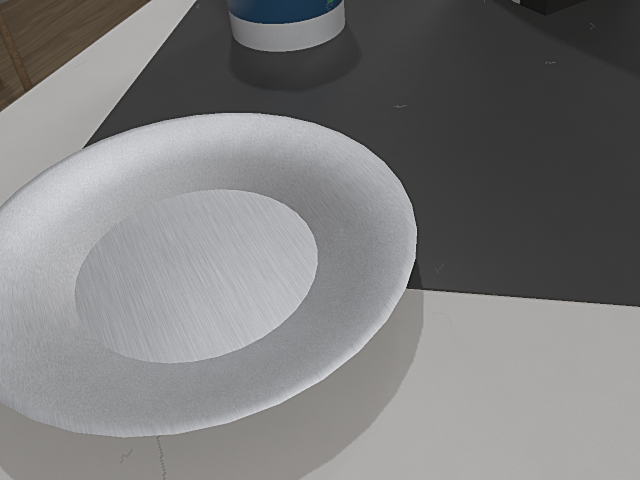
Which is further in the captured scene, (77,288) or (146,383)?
(77,288)

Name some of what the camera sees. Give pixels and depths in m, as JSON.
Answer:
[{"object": "plate", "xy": [195, 272], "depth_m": 0.216}]

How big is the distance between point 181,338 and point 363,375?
0.056 metres

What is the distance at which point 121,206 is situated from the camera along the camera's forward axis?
0.792 ft

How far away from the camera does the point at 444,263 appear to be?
21.6cm

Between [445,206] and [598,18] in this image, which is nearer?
[445,206]

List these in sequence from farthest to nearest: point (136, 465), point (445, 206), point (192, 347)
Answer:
point (445, 206)
point (192, 347)
point (136, 465)

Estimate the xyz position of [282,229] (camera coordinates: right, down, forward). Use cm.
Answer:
(-1.3, -0.4, 22.8)

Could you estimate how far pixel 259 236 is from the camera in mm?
227

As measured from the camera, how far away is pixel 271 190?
0.243 metres

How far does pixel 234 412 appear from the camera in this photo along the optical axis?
0.158 meters

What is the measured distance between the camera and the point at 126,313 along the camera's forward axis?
0.204m

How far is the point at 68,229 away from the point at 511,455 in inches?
6.43

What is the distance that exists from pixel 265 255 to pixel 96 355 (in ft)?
0.205

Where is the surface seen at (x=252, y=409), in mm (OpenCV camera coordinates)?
(-17, 42, 158)

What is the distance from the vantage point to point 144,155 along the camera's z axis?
253 millimetres

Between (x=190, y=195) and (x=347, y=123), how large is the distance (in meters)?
0.079

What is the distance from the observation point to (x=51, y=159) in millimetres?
282
